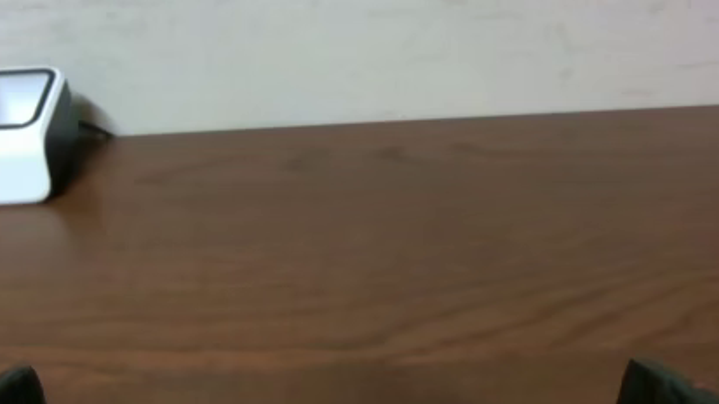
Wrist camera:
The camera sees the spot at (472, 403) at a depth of 29.1 centimetres.
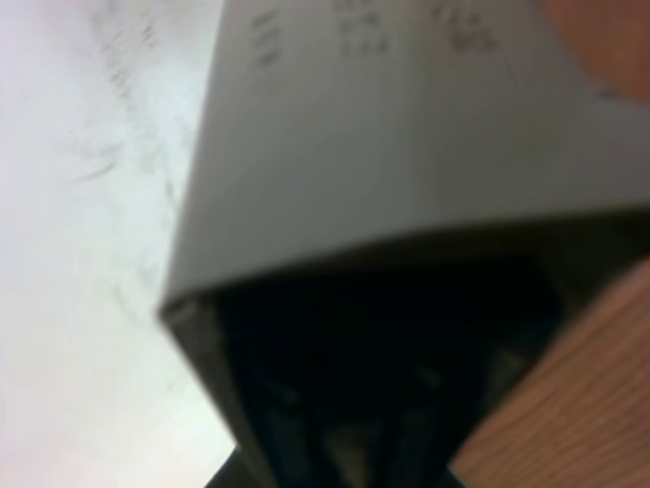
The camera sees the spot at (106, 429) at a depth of 27.1 centimetres.
